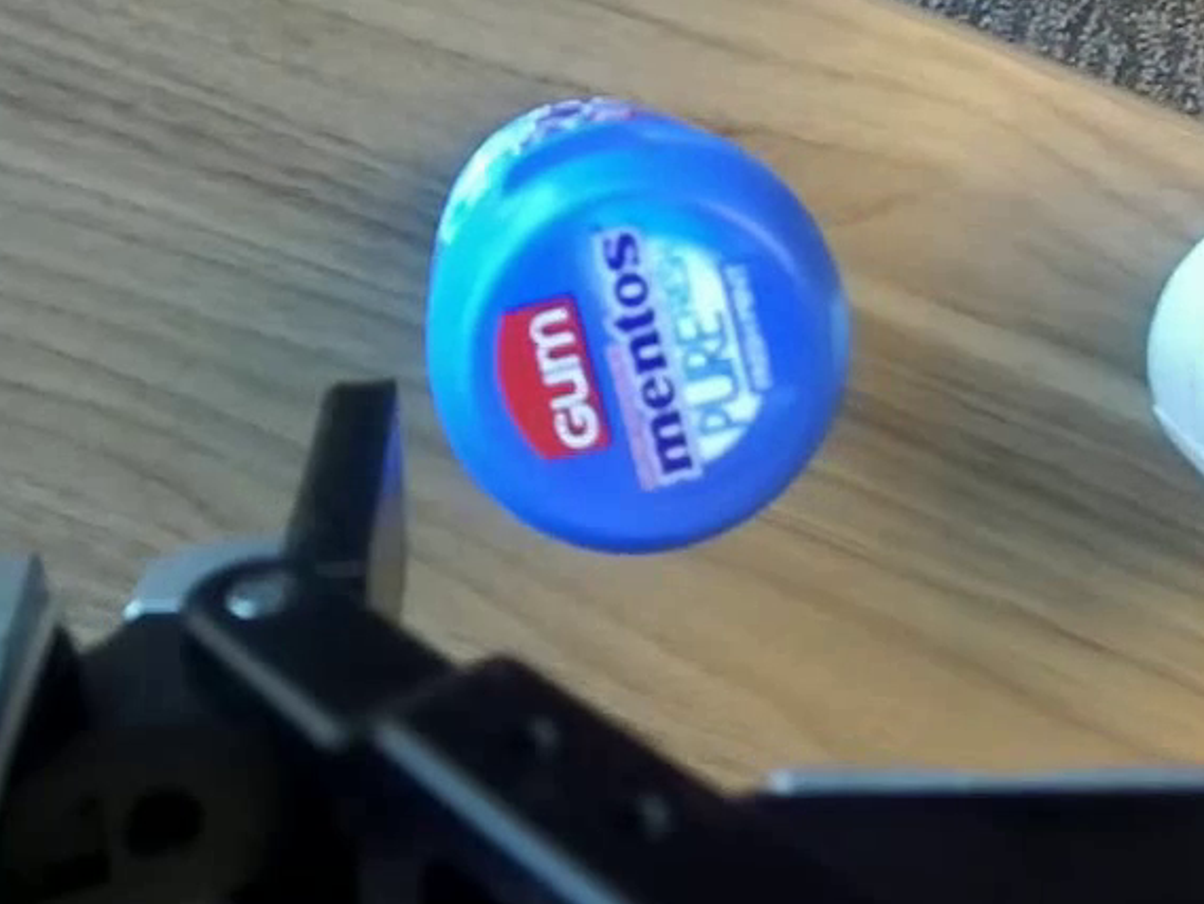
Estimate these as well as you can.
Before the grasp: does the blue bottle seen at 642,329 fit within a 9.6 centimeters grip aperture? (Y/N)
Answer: Y
